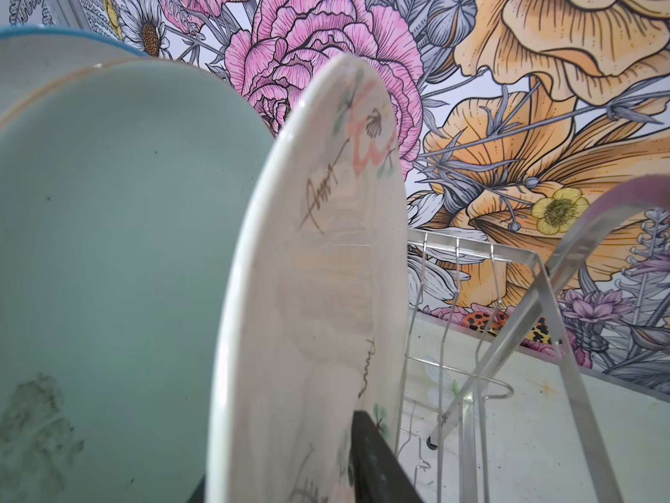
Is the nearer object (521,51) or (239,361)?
(239,361)

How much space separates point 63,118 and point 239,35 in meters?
0.467

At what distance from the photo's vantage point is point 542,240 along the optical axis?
1.487ft

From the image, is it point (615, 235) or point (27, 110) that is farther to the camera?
point (615, 235)

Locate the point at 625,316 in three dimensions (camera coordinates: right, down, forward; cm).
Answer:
(43.1, 9.2, 47.2)

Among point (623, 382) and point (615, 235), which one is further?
point (623, 382)

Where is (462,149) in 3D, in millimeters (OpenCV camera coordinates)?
(174, -132, 423)

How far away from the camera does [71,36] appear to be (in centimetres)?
10.7

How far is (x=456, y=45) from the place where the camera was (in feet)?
1.201

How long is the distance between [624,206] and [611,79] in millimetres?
288

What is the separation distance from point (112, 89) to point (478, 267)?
53.5cm

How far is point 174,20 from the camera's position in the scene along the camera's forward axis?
0.466 metres

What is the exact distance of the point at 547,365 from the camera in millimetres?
529

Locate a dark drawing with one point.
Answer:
(369, 354)

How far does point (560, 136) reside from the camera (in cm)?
38.0

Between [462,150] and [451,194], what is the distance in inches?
2.51

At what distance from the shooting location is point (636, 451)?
437 mm

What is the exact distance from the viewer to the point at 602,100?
0.351 meters
